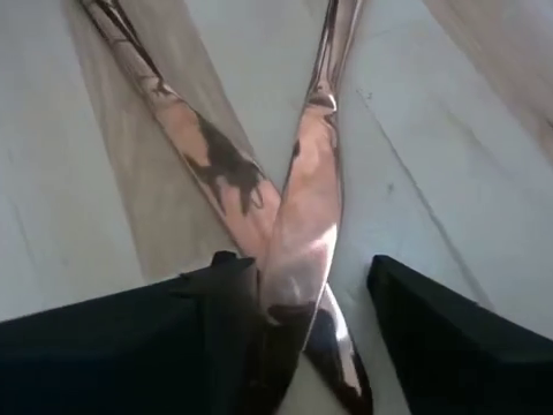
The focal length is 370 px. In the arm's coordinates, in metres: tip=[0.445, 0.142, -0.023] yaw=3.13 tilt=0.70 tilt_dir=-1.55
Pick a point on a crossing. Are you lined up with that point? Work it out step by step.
Crossing: at (293, 249)
Where the gripper would land if it went straight down: (319, 273)
Error right in the picture: about -0.008 m
Error up in the picture: about 0.003 m
Picture right, in the arm's axes = (cos(yaw), sin(yaw)) = (cos(3.13), sin(3.13)) = (-1.000, 0.012)
Picture up, in the arm's axes = (-sin(yaw), cos(yaw)) = (-0.012, -1.000)
Move = error right * picture right + error up * picture up = -0.008 * (-1.000, 0.012) + 0.003 * (-0.012, -1.000) = (0.008, -0.003) m
Target = tip + move = (0.445, 0.142) + (0.008, -0.003) = (0.453, 0.139) m
Length of the move = sqrt(0.008^2 + (-0.003)^2) = 0.009 m
Lined up (within 0.02 m)? 0.009 < 0.02, so yes
